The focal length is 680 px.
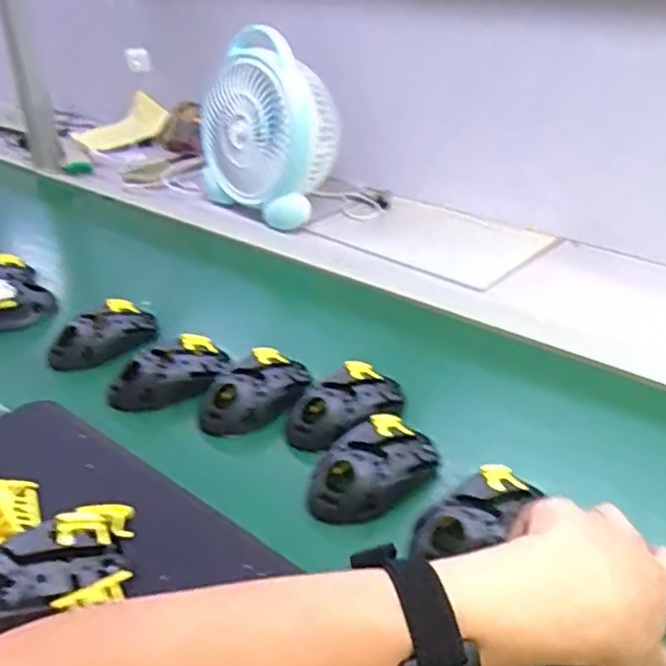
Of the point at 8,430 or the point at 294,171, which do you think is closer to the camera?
the point at 8,430

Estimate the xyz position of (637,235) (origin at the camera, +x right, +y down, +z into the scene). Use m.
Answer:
(0.777, -0.249, 1.740)

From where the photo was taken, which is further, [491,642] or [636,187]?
[636,187]

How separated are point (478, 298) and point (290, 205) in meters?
0.317

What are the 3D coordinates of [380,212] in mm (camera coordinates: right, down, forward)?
(75, -189, 1071)

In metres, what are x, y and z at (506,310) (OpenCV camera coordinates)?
(0.201, -0.026, 0.788)

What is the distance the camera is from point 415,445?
1.810 feet

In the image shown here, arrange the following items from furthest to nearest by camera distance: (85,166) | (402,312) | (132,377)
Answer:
(85,166), (402,312), (132,377)

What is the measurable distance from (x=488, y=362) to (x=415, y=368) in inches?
4.13

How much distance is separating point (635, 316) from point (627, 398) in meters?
0.123

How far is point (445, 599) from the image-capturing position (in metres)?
0.288

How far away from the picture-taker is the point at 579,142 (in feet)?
5.731

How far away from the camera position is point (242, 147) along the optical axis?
1.002m

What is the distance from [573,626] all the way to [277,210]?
772 millimetres

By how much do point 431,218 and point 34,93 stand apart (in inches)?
27.92

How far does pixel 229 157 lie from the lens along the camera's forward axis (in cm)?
103.1

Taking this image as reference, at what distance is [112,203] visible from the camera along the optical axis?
3.674ft

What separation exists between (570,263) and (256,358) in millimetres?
468

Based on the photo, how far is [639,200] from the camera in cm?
173.0

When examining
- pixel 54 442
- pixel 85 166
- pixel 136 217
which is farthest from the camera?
pixel 85 166

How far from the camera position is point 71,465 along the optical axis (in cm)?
54.7

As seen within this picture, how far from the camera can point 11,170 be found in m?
1.398

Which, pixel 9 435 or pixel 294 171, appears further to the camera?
pixel 294 171
